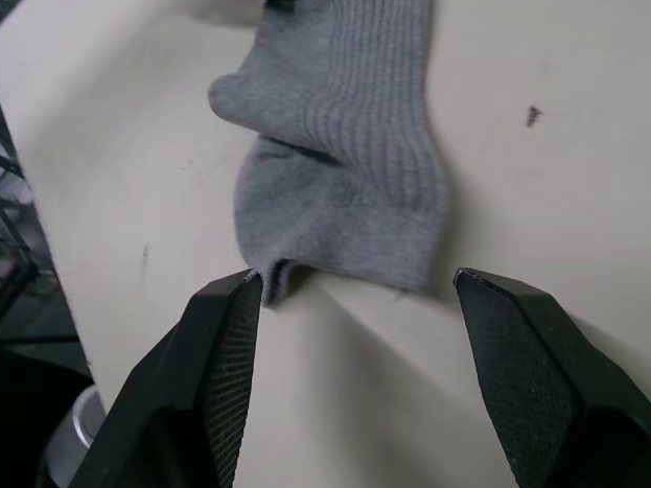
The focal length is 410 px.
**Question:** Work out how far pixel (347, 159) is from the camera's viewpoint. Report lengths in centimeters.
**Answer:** 12.4cm

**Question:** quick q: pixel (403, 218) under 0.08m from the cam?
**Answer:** no

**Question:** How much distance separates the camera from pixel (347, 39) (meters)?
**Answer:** 0.159m

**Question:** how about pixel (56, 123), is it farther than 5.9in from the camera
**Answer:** yes

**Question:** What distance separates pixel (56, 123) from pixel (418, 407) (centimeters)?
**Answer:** 30.0cm

